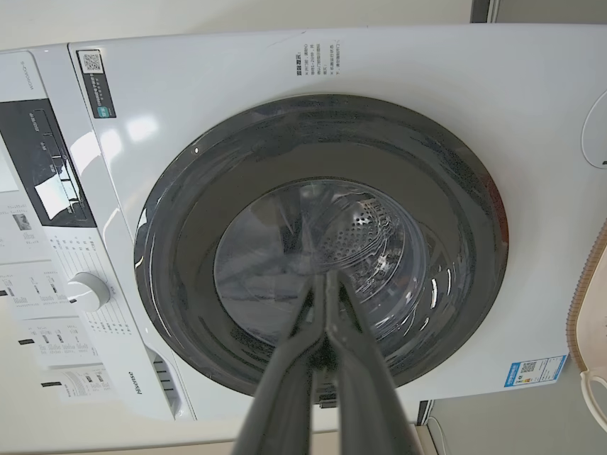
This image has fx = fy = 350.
Prompt: Could you tell me how far apart the spot at (448, 366) and the spot at (60, 207) really are?
A) 1.10 m
B) 0.68 m
Response: B

Prompt: Nearer to camera: the spot at (196, 413), or the spot at (60, 207)?
A) the spot at (196, 413)
B) the spot at (60, 207)
Response: B

Prompt: In this image, is the spot at (523, 330) over 0.3 m away from the camera?
A) No
B) Yes
Response: B

Prompt: Which is closer to where the photo was taken from, the spot at (491, 257) or the spot at (448, 366)?
A) the spot at (448, 366)
B) the spot at (491, 257)
Response: B

Prompt: What distance is there between the spot at (196, 413) and the spot at (499, 88)?
A) 0.38 m
B) 0.73 m
C) 0.19 m
D) 1.42 m
Response: B

Prompt: Estimate how far from the lens the spot at (140, 149) is.
A) 0.45 m
B) 0.82 m
C) 0.25 m
Response: A

Prompt: Length of the straight line joining the spot at (140, 149) and the spot at (491, 257)?
A) 0.49 m
B) 0.23 m
Response: A

